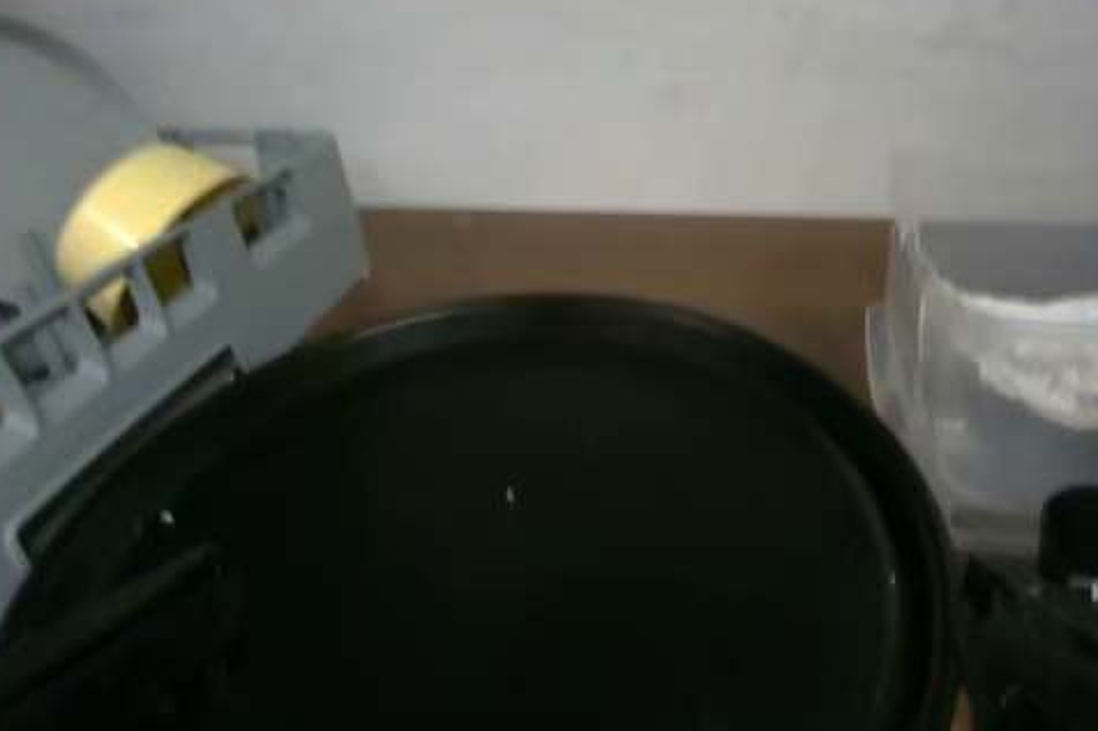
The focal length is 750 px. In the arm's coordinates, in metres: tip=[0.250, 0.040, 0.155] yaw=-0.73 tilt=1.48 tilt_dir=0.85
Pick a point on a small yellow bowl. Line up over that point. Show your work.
Small yellow bowl: at (162, 181)
Spot straight below the gripper: below the image
Error right in the image ≈ -0.239 m
Error up in the image ≈ 0.315 m
Image right, in the arm's axes = (cos(yaw), sin(yaw)) = (cos(-0.73), sin(-0.73)) = (0.745, -0.667)
Image up, in the arm's axes = (-sin(yaw), cos(yaw)) = (0.667, 0.745)
Move = error right * image right + error up * image up = -0.239 * (0.745, -0.667) + 0.315 * (0.667, 0.745) = (0.032, 0.394) m
New position = tip + move = (0.250, 0.040) + (0.032, 0.394) = (0.282, 0.434) m
Length of the move = sqrt(0.032^2 + 0.394^2) = 0.395 m
Lined up before the move (within 0.02 m)? 0.395 >= 0.02, so no
